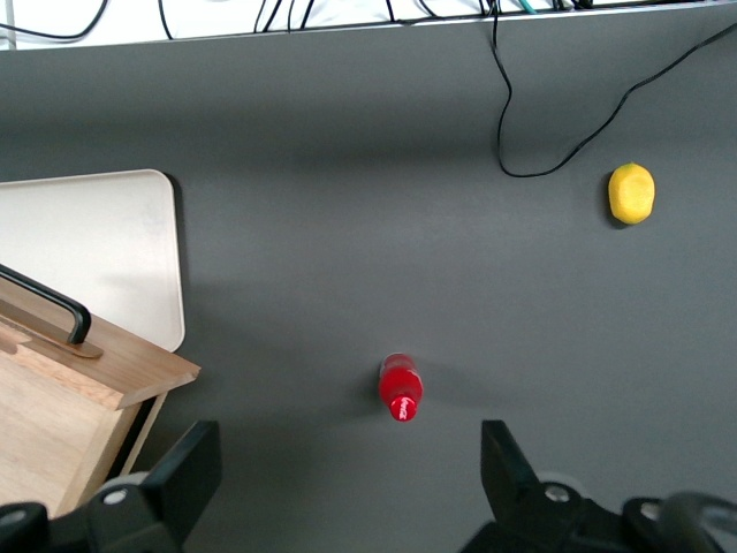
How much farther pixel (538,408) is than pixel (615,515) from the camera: 54 cm.
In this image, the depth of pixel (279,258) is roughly 64 cm.
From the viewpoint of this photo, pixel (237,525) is 64 cm away.
